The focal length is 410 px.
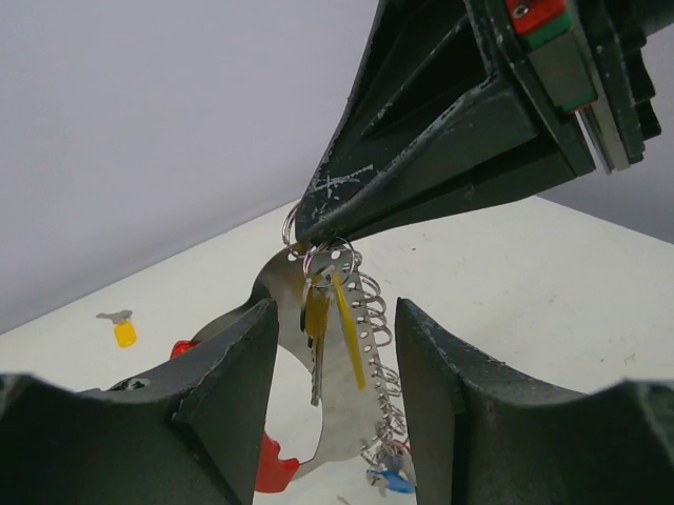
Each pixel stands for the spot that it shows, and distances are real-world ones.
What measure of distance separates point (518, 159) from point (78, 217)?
2.061ft

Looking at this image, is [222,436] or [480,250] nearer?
[222,436]

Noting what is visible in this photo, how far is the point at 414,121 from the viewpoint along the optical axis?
113 millimetres

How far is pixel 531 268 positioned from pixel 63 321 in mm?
620

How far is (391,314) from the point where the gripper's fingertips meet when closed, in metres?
0.34

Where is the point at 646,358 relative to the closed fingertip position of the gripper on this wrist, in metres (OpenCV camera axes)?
(0.287, 0.077, 0.230)

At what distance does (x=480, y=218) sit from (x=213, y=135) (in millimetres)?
424

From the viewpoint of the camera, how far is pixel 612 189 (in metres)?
0.58

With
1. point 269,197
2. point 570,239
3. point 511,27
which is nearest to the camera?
point 511,27

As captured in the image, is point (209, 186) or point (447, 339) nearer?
point (447, 339)

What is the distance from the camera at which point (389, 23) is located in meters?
0.12

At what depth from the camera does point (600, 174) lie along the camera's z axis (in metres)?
0.59

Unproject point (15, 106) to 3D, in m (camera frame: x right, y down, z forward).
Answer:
(-0.388, -0.181, 0.492)

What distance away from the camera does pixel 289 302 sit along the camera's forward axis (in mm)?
147

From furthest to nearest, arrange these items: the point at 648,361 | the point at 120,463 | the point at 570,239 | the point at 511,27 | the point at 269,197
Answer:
the point at 269,197
the point at 570,239
the point at 648,361
the point at 511,27
the point at 120,463

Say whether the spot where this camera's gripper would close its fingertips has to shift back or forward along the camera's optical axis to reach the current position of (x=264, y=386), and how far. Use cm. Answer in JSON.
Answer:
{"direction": "back", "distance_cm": 2.7}

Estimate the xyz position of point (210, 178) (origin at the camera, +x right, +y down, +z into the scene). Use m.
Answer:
(-0.205, -0.126, 0.662)

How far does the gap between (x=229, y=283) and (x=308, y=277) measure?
45.6 centimetres

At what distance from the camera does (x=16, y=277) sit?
22.23 inches

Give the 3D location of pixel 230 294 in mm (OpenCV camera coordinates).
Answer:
(-144, 50, 554)

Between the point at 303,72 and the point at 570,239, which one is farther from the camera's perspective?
the point at 303,72

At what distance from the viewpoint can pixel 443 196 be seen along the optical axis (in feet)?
0.38

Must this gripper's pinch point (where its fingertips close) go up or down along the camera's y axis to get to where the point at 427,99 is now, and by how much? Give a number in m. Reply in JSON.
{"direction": "up", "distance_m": 0.061}

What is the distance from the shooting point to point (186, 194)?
651 mm

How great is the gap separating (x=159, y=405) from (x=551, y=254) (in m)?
0.55

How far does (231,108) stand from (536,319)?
1.701 feet

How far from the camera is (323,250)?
0.450 feet
